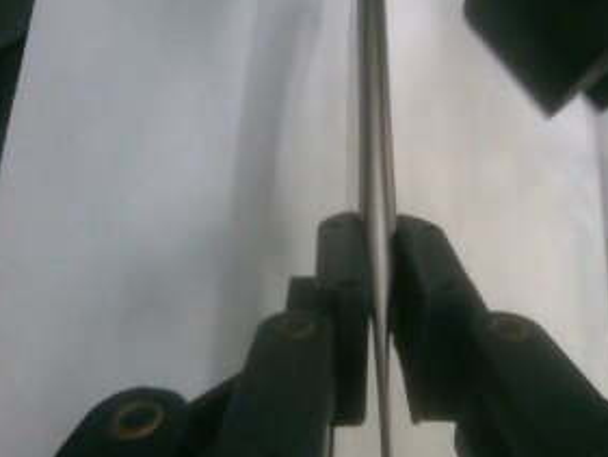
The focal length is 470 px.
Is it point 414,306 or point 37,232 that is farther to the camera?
point 37,232

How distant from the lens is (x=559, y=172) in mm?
197

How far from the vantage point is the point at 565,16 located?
0.060m

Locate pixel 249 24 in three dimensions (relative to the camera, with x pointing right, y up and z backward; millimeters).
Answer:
(-16, 61, -140)

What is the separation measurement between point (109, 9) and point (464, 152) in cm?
12.4

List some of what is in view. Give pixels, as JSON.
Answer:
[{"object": "slim silver metal utensil handle", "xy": [375, 124]}]

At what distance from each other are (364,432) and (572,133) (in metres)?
0.164

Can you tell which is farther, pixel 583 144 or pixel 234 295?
pixel 583 144

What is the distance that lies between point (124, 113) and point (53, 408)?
0.070 metres

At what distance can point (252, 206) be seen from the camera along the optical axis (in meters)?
0.131

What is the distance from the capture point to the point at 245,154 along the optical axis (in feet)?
0.436

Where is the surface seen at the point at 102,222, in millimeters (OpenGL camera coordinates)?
(-47, 2, -114)

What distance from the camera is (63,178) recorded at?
0.368 ft

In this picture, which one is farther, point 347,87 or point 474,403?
point 347,87

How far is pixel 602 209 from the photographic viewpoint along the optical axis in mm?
207

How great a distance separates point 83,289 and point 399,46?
12.8cm

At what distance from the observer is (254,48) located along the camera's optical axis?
5.50 inches

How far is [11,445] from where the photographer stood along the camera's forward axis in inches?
3.94
